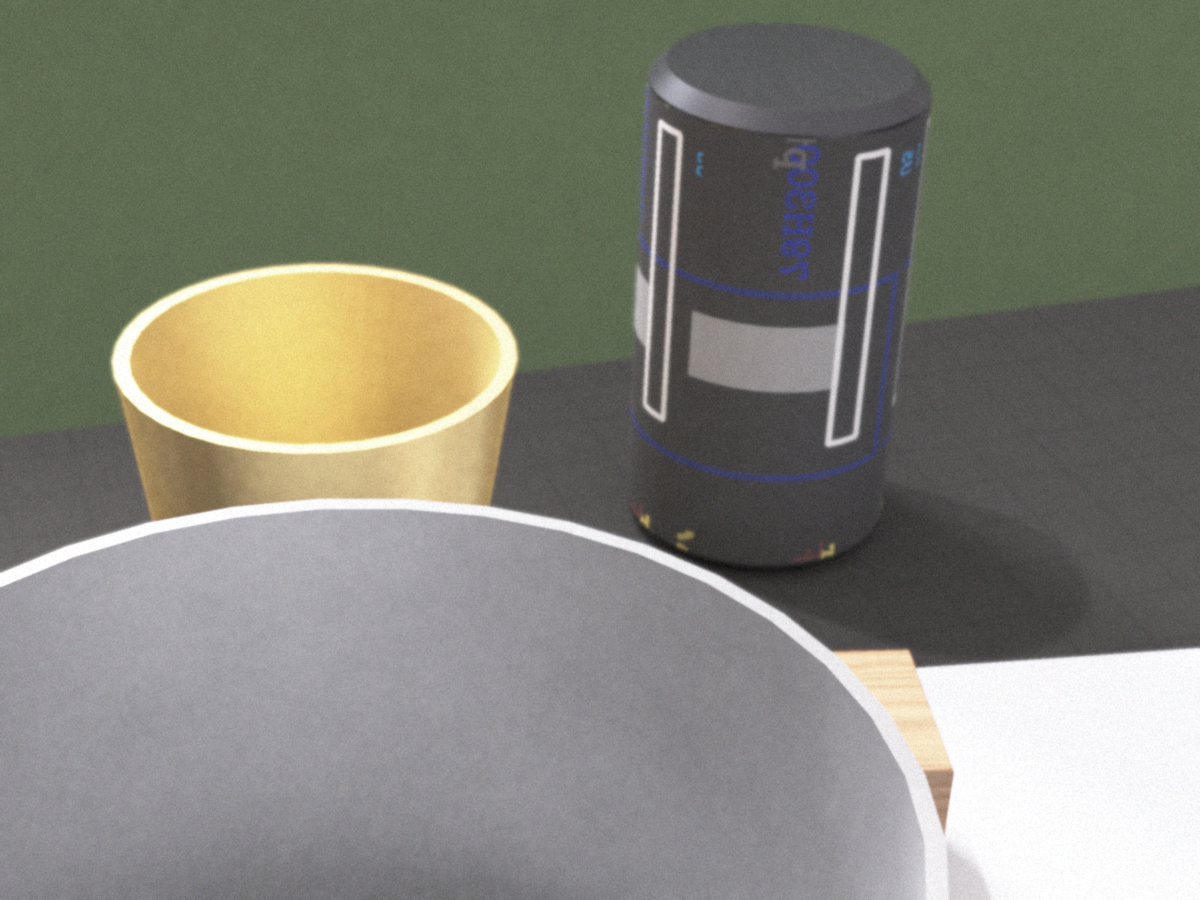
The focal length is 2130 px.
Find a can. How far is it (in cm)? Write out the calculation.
Location: (772, 290)
Edge pixels: (731, 569), (797, 24)
Apparent span = sqrt((797 - 731)**2 + (569 - 24)**2) = 549 px
Real span ~ 13.3 cm
Distance from the camera = focal length * real span / apparent span = 2130 * 13.3 / 549 = 51.6 cm
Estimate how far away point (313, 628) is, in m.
0.382
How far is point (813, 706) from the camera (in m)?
0.342
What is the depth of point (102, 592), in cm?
36.1
